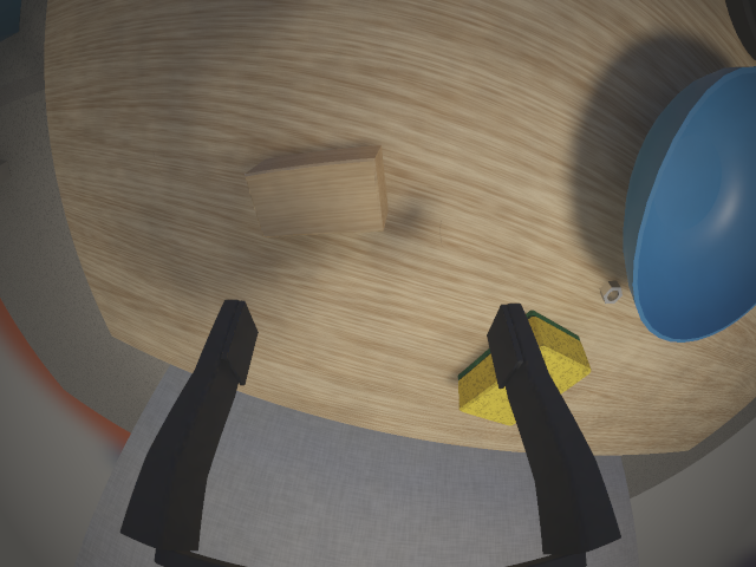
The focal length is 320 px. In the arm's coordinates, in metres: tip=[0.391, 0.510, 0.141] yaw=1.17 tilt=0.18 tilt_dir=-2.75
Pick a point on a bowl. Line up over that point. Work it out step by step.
Bowl: pixel (696, 210)
Going straight down, the gripper lands at: (395, 204)
Offset right in the image ≈ 0.222 m
Offset up in the image ≈ 0.037 m
Image right, in the arm's axes = (cos(yaw), sin(yaw)) = (cos(1.17), sin(1.17)) = (0.390, 0.921)
Image up, in the arm's axes = (-sin(yaw), cos(yaw)) = (-0.921, 0.390)
Move = offset right × image right + offset up × image up = 0.222 × (0.390, 0.921) + 0.037 × (-0.921, 0.390) = (0.053, 0.219) m
Goal = tip + move = (0.391, 0.510) + (0.053, 0.219) = (0.444, 0.729) m
Distance to move = √(0.053² + 0.219²) = 0.225 m
Already lined up (within 0.02 m)? 0.225 ≥ 0.02, so no
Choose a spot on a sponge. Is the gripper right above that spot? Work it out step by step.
Sponge: pixel (556, 357)
Going straight down, the gripper lands at: (395, 204)
Offset right in the image ≈ 0.126 m
Offset up in the image ≈ -0.081 m
Image right, in the arm's axes = (cos(yaw), sin(yaw)) = (cos(1.17), sin(1.17)) = (0.390, 0.921)
Image up, in the arm's axes = (-sin(yaw), cos(yaw)) = (-0.921, 0.390)
Move = offset right × image right + offset up × image up = 0.126 × (0.390, 0.921) + (-0.081) × (-0.921, 0.390) = (0.124, 0.084) m
Goal = tip + move = (0.391, 0.510) + (0.124, 0.084) = (0.515, 0.594) m
Distance to move = √(0.124² + 0.084²) = 0.150 m
Lined up (within 0.02 m)? 0.150 ≥ 0.02, so no
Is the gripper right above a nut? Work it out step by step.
Nut: pixel (613, 294)
Going straight down, the gripper lands at: (395, 204)
Offset right in the image ≈ 0.177 m
Offset up in the image ≈ -0.048 m
Image right, in the arm's axes = (cos(yaw), sin(yaw)) = (cos(1.17), sin(1.17)) = (0.390, 0.921)
Image up, in the arm's axes = (-sin(yaw), cos(yaw)) = (-0.921, 0.390)
Move = offset right × image right + offset up × image up = 0.177 × (0.390, 0.921) + (-0.048) × (-0.921, 0.390) = (0.113, 0.144) m
Goal = tip + move = (0.391, 0.510) + (0.113, 0.144) = (0.504, 0.654) m
Distance to move = √(0.113² + 0.144²) = 0.183 m
Lined up (within 0.02 m)? 0.183 ≥ 0.02, so no
